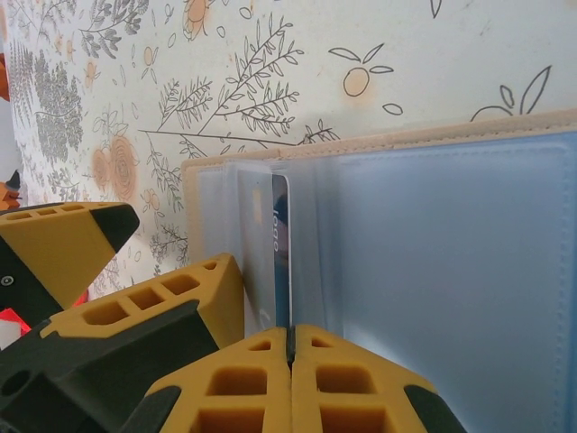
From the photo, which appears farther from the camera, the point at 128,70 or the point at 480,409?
the point at 128,70

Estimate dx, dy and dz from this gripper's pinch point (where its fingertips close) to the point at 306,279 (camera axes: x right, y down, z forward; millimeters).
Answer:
(5, -15, 17)

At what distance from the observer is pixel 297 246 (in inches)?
4.32

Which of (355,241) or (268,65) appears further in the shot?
(268,65)

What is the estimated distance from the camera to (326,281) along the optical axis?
113 mm

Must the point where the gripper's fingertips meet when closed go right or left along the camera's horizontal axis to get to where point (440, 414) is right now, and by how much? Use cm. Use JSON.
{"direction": "right", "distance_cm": 2.3}

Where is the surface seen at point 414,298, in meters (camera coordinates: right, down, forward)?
(0.033, 0.021, 0.092)

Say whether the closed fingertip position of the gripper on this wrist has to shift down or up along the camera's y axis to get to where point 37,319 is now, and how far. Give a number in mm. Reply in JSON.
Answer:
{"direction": "down", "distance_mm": 19}

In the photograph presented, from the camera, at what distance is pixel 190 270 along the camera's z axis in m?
0.121

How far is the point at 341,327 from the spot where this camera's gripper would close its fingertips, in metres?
0.024

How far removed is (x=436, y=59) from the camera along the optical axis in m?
0.086

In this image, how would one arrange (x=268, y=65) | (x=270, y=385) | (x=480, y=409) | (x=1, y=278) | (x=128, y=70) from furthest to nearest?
(x=128, y=70) > (x=1, y=278) > (x=268, y=65) > (x=480, y=409) > (x=270, y=385)

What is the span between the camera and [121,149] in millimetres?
227

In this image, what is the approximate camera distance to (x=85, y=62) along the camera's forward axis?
25.1 cm

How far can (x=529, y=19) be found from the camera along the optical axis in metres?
0.072

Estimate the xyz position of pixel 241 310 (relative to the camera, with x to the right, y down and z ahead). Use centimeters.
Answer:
(-1.8, 3.5, 13.0)

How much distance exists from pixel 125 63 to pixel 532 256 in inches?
8.65

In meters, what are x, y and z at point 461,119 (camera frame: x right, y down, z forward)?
(0.041, -0.023, 0.084)

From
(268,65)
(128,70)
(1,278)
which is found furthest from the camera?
(128,70)

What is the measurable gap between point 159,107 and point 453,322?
0.550 ft

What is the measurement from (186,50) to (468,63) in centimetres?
12.5

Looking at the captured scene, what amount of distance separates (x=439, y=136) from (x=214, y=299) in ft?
0.251

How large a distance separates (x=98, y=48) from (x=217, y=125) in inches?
5.62

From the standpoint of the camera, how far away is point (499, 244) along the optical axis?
0.252 feet

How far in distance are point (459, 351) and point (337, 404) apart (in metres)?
0.043

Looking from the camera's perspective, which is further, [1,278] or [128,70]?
[128,70]

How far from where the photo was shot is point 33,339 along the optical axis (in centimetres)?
8.8
